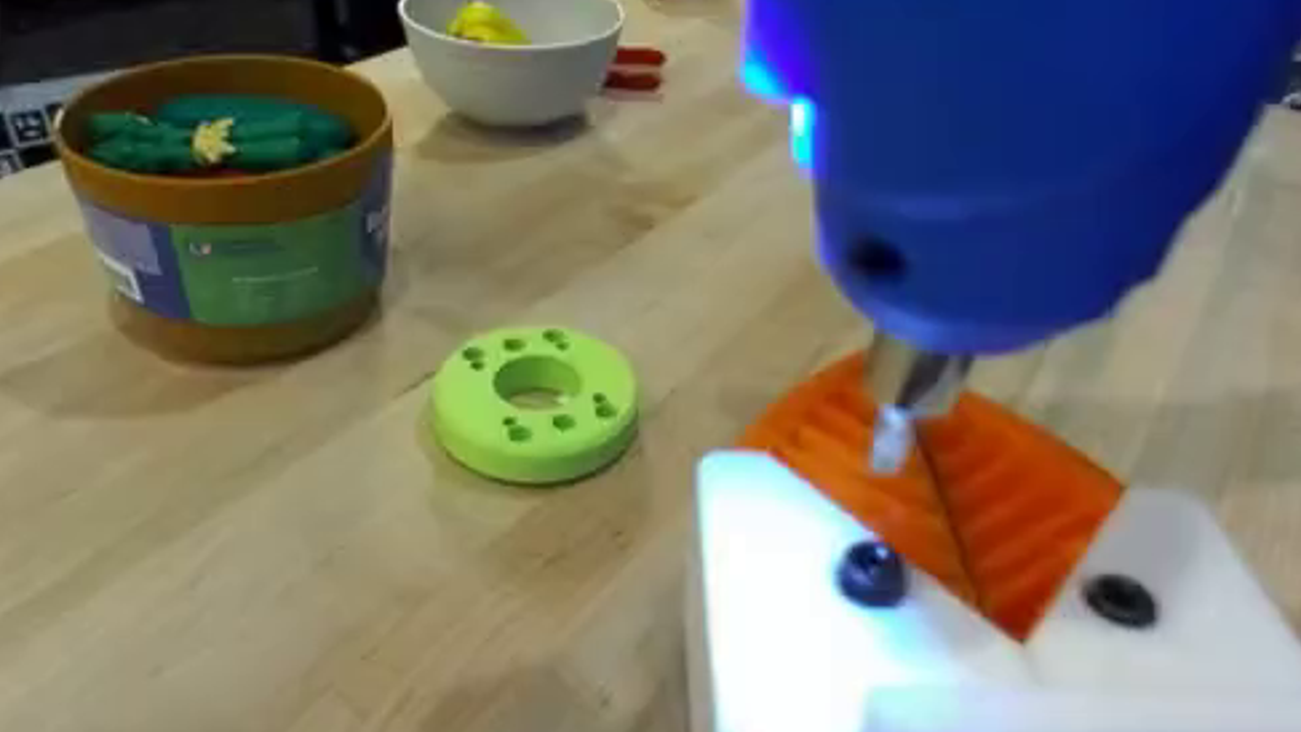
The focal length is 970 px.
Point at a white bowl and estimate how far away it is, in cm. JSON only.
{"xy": [503, 84], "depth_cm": 61.7}
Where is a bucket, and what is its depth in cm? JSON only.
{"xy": [241, 257], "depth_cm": 40.2}
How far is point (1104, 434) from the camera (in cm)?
45.4
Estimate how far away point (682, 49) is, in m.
0.829
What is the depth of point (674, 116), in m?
0.715
